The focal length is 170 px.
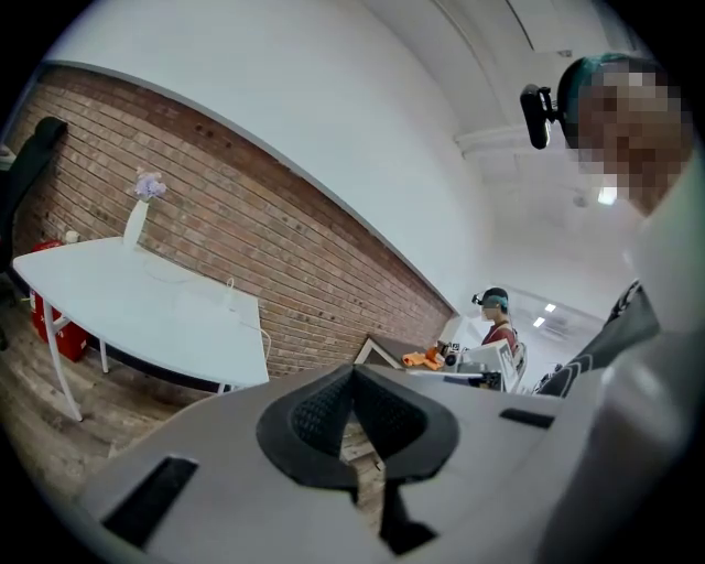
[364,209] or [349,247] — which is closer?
[364,209]

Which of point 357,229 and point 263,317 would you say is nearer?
point 263,317

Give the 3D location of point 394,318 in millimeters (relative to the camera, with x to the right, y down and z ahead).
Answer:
(408, 370, 1597)

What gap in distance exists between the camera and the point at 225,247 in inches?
27.72

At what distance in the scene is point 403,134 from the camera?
91.0 cm

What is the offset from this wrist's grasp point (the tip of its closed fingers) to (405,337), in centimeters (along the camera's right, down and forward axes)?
(59.3, 59.2, 170.4)

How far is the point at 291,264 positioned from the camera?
92.1 centimetres

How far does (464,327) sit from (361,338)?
2051 mm

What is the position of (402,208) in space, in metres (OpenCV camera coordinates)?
(0.339, -0.505, 1.076)

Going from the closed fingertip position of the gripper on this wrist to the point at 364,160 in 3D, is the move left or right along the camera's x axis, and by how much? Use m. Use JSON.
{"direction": "right", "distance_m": 0.052}

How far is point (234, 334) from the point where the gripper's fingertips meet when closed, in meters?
0.545

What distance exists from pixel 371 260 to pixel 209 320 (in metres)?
1.040

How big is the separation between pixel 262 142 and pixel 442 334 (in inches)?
117.12

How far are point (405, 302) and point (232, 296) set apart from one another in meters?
1.449

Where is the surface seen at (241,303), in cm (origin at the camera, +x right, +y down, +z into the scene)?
(-52.4, 10.3, 69.3)

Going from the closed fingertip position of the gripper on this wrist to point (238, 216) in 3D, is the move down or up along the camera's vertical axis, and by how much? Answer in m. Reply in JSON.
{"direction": "up", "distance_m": 0.378}

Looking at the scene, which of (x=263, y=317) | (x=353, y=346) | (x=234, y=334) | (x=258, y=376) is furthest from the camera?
(x=353, y=346)

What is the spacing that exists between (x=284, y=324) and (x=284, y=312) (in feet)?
0.285

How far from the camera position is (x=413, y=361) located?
111.0 centimetres

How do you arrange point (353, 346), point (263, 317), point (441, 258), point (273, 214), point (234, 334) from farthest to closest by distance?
point (441, 258) → point (353, 346) → point (263, 317) → point (273, 214) → point (234, 334)

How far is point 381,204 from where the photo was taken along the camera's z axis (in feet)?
3.194

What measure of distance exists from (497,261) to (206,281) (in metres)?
3.454

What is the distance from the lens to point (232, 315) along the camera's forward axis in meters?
0.531

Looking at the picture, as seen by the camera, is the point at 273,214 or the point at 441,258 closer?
the point at 273,214

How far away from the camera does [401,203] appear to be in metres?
1.055

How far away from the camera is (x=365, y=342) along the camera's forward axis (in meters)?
1.442

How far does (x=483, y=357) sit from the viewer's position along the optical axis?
0.181 m
